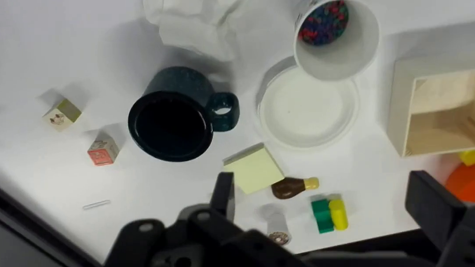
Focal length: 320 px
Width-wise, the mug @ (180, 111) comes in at 0.094m.
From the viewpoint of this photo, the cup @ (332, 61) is 0.377m away.
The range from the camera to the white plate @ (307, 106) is 0.488m.
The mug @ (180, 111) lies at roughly 0.437m from the camera.
